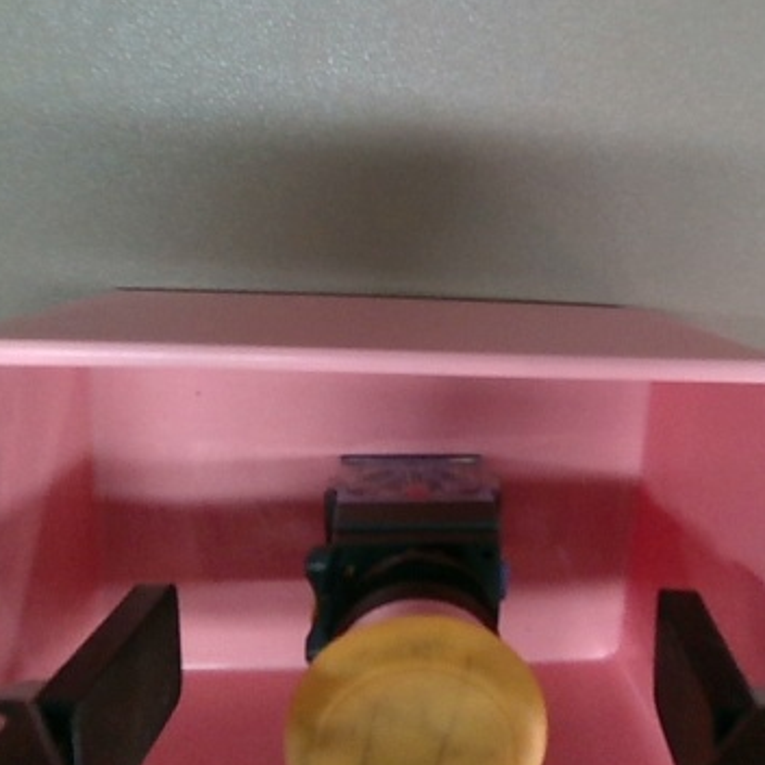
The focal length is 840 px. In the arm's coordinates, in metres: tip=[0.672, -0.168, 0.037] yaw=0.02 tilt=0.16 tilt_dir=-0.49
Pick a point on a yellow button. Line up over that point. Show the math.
Yellow button: pixel (416, 718)
Where the gripper would land: (426, 613)
Gap right in the image: about -0.005 m
Gap up in the image: about 0.011 m (measured in the arm's xy plane; from this camera angle, the point appears below the landing spot)
Image right, in the arm's axes = (cos(yaw), sin(yaw)) = (cos(0.02), sin(0.02)) = (1.000, 0.020)
Image up, in the arm's axes = (-sin(yaw), cos(yaw)) = (-0.020, 1.000)
Move = gap right * image right + gap up * image up = -0.005 * (1.000, 0.020) + 0.011 * (-0.020, 1.000) = (-0.005, 0.011) m
Goal = tip + move = (0.672, -0.168) + (-0.005, 0.011) = (0.667, -0.157) m
Length of the move = sqrt((-0.005)^2 + 0.011^2) = 0.012 m
Lined up already (within 0.02 m)? 0.012 < 0.02, so yes
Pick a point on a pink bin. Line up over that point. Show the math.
Pink bin: pixel (81, 450)
Where the gripper would land: (426, 613)
Gap right in the image: about -0.069 m
Gap up in the image: about 0.027 m
Image right, in the arm's axes = (cos(yaw), sin(yaw)) = (cos(0.02), sin(0.02)) = (1.000, 0.020)
Image up, in the arm's axes = (-sin(yaw), cos(yaw)) = (-0.020, 1.000)
Move = gap right * image right + gap up * image up = -0.069 * (1.000, 0.020) + 0.027 * (-0.020, 1.000) = (-0.070, 0.026) m
Goal = tip + move = (0.672, -0.168) + (-0.070, 0.026) = (0.602, -0.142) m
Length of the move = sqrt((-0.070)^2 + 0.026^2) = 0.075 m
Lined up already (within 0.02 m)? 0.075 >= 0.02, so no
